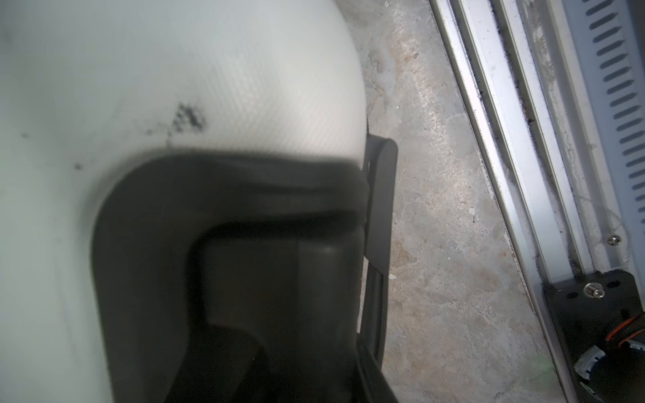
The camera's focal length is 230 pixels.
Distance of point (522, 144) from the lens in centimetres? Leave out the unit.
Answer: 22.6
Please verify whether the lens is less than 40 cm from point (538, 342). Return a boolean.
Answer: True
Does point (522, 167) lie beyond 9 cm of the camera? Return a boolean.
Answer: True
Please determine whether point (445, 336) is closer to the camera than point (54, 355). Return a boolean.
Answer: False
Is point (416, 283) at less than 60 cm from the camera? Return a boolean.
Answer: True
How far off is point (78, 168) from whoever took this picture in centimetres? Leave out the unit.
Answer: 5.4
